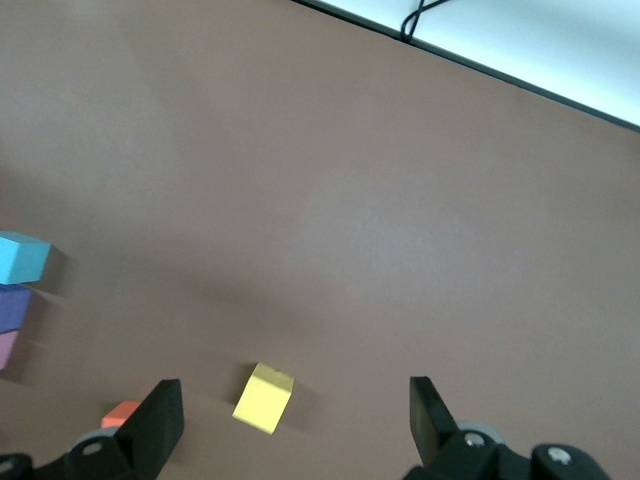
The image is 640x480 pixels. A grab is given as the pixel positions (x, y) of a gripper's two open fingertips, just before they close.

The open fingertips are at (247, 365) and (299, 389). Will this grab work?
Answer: Yes

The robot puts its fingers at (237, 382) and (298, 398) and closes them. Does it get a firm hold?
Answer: Yes

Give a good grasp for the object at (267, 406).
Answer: [[240, 383], [291, 407]]

